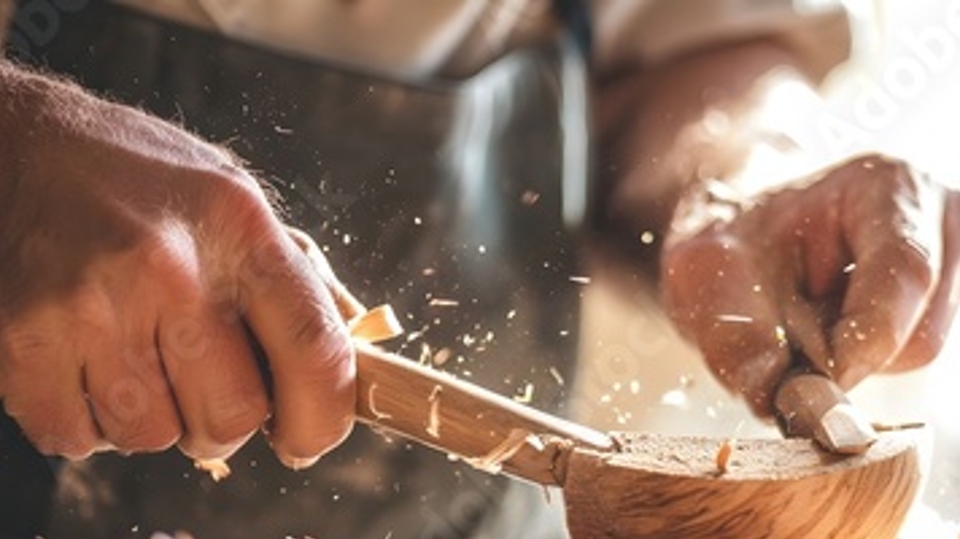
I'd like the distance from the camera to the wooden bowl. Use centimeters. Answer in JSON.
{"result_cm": 67.9}

